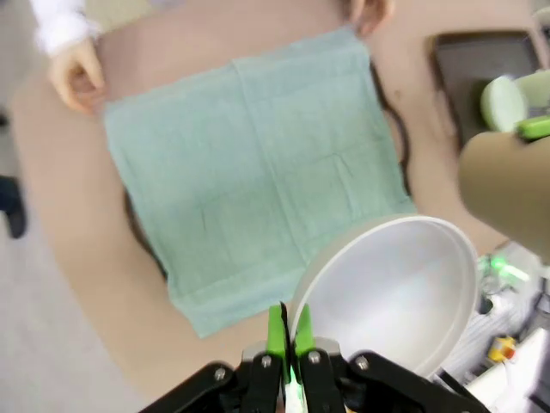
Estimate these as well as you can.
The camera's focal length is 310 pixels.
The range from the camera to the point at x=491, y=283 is 74 cm.
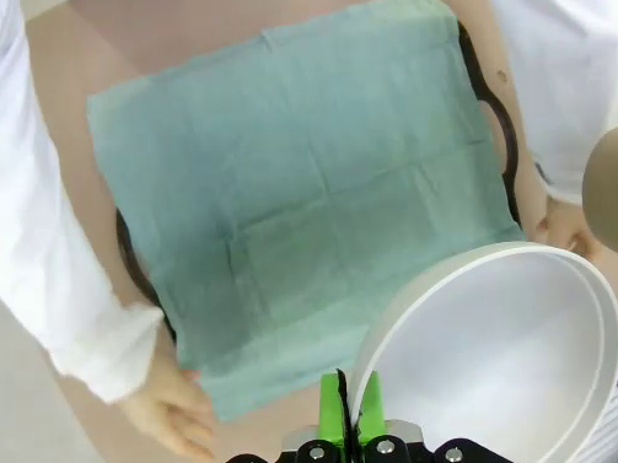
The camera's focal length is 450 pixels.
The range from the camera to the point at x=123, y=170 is 40 cm.
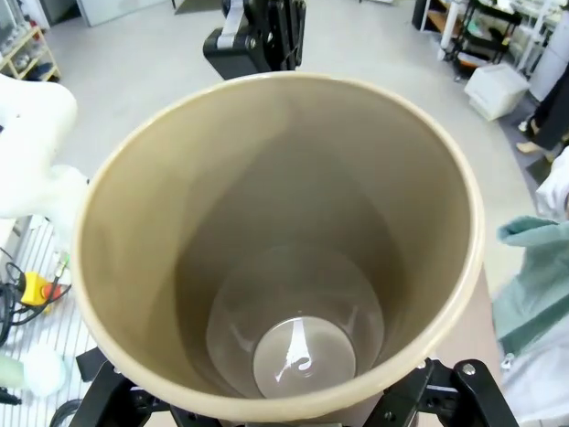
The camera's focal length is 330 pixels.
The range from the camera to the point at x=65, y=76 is 250 cm.
